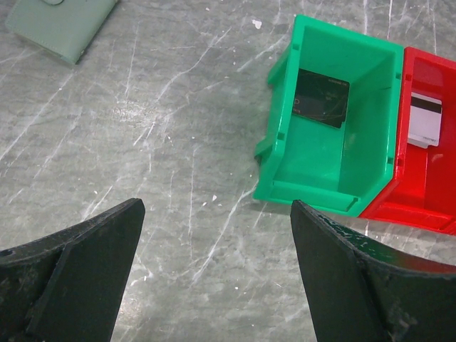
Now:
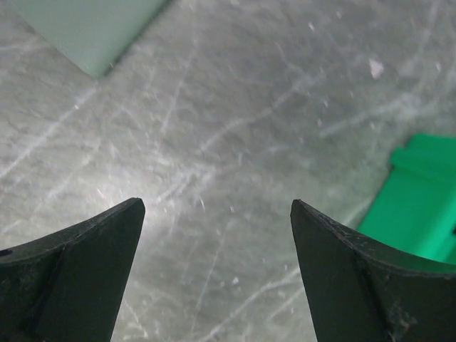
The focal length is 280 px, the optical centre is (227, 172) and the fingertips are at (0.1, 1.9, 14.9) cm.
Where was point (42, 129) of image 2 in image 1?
[35, 110]
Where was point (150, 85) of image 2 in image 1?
[111, 63]
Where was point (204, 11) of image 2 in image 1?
[137, 13]
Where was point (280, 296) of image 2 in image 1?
[255, 202]
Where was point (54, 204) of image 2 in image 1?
[51, 167]
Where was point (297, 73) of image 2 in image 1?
[208, 36]
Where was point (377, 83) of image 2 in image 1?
[262, 32]
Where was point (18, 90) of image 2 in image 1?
[15, 86]
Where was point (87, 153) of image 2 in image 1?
[73, 120]
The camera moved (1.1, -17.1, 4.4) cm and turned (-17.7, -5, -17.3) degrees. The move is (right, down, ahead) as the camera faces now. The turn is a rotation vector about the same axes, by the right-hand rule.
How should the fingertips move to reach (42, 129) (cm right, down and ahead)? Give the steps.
Same point in image 1: (35, 110)
Lens distortion: small
With the camera's turn undone = (35, 110) rotated by (17.7, 5, 17.3) degrees = (85, -43)
Parallax in y = -43 − 129 = -172 px
Pixels from centre = -43 − 172 = -215 px
Depth = (focal length × move down − pixels from centre × move ahead) / parallax = (280 × (-17.1) − (-215) × 4.4) / (-172) = (-4788 − (-946)) / (-172) = -3842 / (-172) = 22.3 cm
Right of the camera ≈ -14.9 cm
Down from the camera ≈ -3.5 cm
From the fingertips = (right, down, depth) − fingertips = (-14.9, -3.5, 22.3) − (0.1, 1.9, 14.9) = (-15.0, -5.4, 7.4) cm
Would the fingertips close on that exact spot? no
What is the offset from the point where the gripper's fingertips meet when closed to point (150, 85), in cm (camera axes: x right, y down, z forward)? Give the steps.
Same point in image 1: (111, 63)
Lens distortion: small
With the camera's turn undone = (111, 63) rotated by (17.7, 5, 17.3) degrees = (176, -82)
Parallax in y = -82 − 85 = -167 px
Pixels from centre = -82 − 172 = -254 px
Depth = (focal length × move down − pixels from centre × move ahead) / parallax = (280 × (-17.1) − (-254) × 4.4) / (-167) = (-4788 − (-1117.6)) / (-167) = -3670.4 / (-167) = 22.0 cm
Right of the camera = (x − centre x) × depth / focal length = (150 − 227) × 22.0 / 280 = -6.0 cm
Down from the camera = (y − centre y) × depth / focal length = (85 − 172) × 22.0 / 280 = -6.8 cm
From the fingertips = (right, down, depth) − fingertips = (-6.0, -6.8, 22.0) − (0.1, 1.9, 14.9) = (-6.1, -8.7, 7.1) cm
Would the fingertips close on that exact spot? no
